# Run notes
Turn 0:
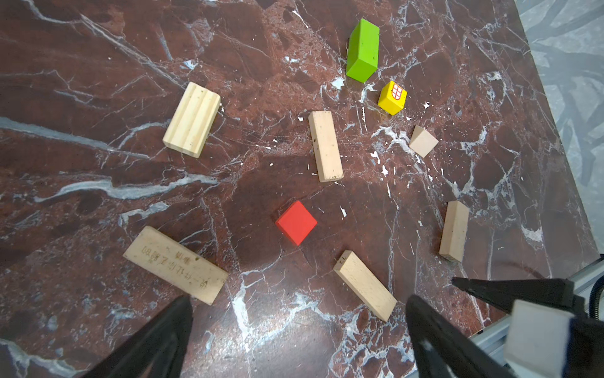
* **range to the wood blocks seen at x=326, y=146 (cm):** 24
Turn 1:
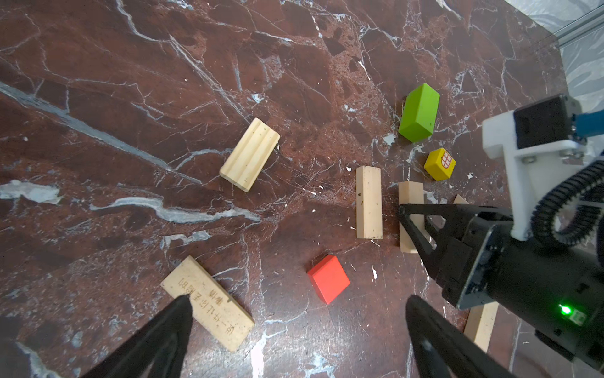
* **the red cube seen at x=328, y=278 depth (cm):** 20
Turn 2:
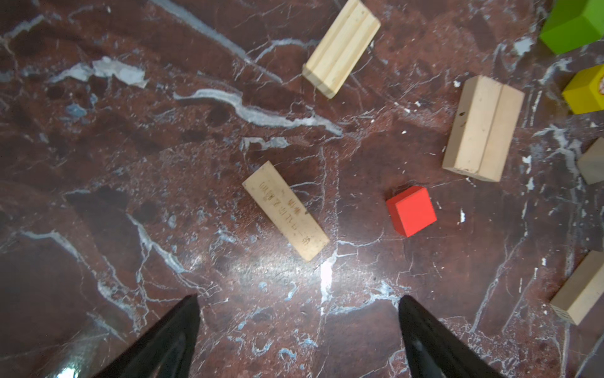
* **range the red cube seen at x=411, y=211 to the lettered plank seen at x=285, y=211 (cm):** 10
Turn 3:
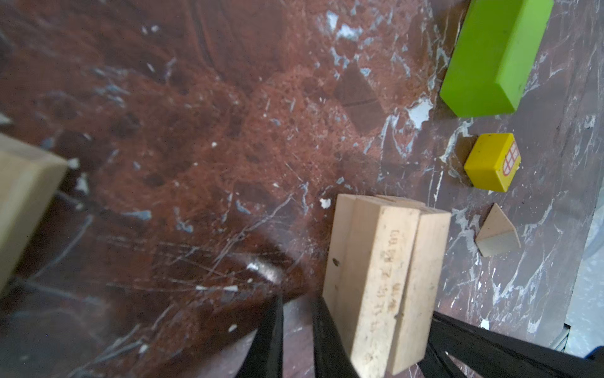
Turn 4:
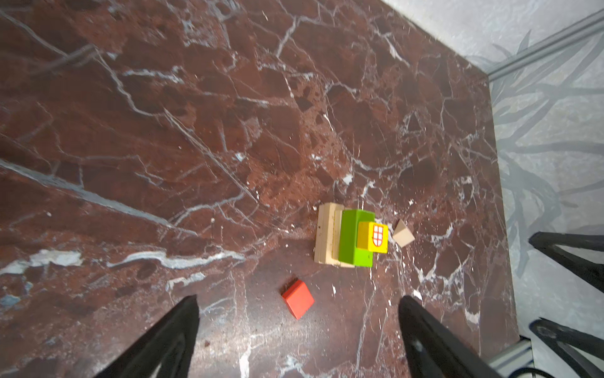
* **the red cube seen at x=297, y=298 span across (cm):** 3
